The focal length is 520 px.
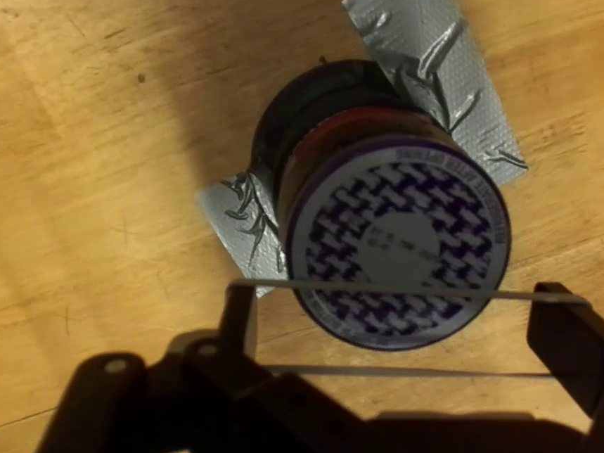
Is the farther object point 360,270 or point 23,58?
point 23,58

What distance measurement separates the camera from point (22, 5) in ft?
0.828

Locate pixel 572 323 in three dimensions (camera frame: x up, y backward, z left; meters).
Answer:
(-0.026, -0.136, -0.071)

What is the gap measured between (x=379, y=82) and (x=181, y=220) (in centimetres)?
13.0

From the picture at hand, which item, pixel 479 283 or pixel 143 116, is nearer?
pixel 479 283

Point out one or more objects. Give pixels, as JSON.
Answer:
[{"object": "tan rubber band", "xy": [394, 289]}]

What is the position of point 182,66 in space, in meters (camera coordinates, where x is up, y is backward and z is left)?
(0.082, -0.262, 0.061)

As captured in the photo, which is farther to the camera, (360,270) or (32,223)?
(32,223)

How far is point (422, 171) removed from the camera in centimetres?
14.2

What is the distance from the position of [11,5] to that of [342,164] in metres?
0.209

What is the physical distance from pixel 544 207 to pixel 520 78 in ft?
0.240

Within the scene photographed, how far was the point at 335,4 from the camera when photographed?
25.5cm

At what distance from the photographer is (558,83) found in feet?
0.880

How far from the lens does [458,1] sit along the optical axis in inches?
10.04

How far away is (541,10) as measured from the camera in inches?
10.11

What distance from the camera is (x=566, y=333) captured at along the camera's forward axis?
0.140m

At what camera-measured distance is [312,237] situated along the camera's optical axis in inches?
5.94

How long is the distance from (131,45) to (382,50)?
12.7 cm
